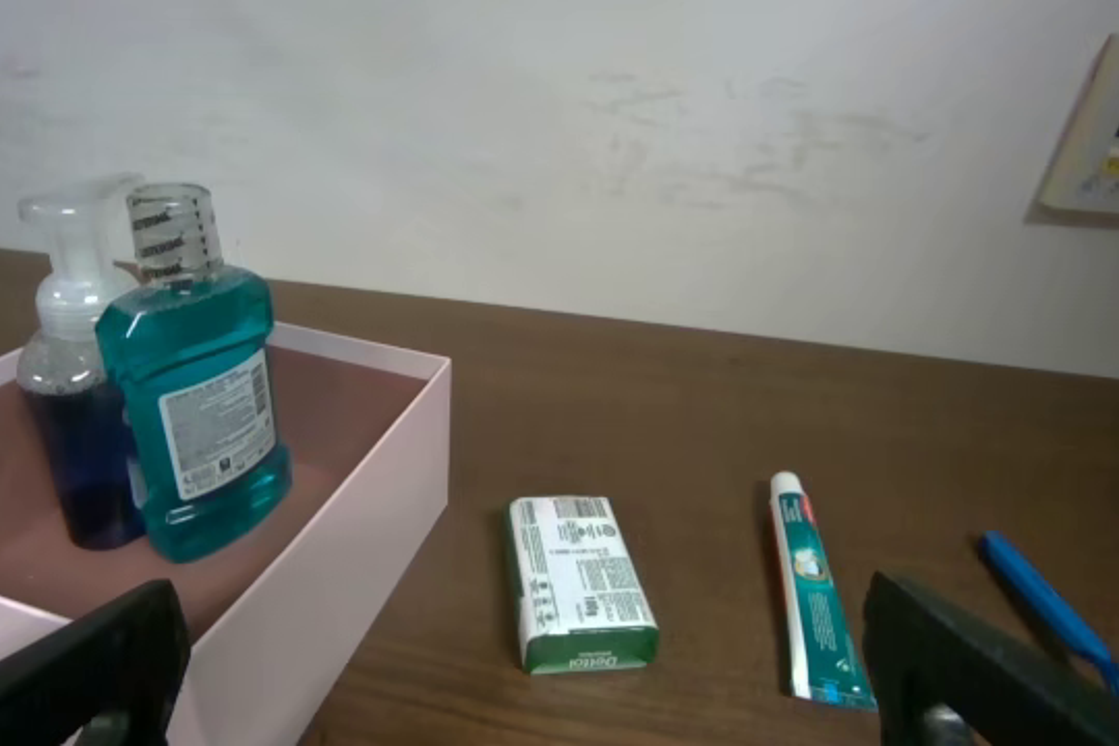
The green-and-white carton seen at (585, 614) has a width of five centimetres.
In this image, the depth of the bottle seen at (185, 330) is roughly twenty-eight centimetres.
